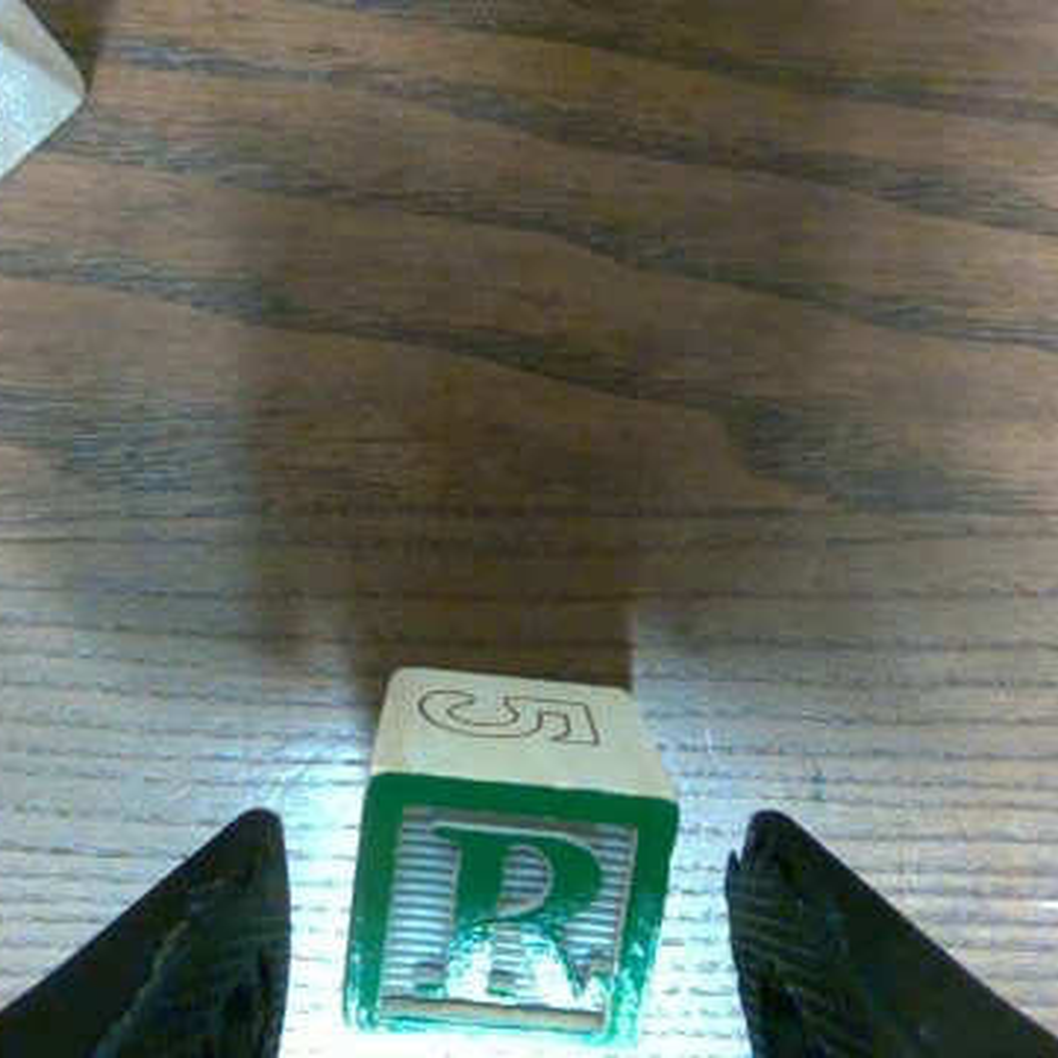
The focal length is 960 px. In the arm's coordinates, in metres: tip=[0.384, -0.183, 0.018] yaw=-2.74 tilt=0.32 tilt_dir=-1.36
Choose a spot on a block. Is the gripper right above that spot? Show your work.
Block: at (518, 827)
Spot straight below the gripper: (493, 868)
Gap right in the picture ≈ 0.002 m
Gap up in the picture ≈ 0.007 m
Picture right, in the arm's axes = (cos(yaw), sin(yaw)) = (cos(-2.74), sin(-2.74)) = (-0.920, -0.391)
Picture up, in the arm's axes = (-sin(yaw), cos(yaw)) = (0.391, -0.920)
Move = gap right * picture right + gap up * picture up = 0.002 * (-0.920, -0.391) + 0.007 * (0.391, -0.920) = (0.001, -0.007) m
Goal = tip + move = (0.384, -0.183) + (0.001, -0.007) = (0.385, -0.190) m
Length of the move = sqrt(0.001^2 + (-0.007)^2) = 0.007 m
Lined up (within 0.02 m)? 0.007 < 0.02, so yes
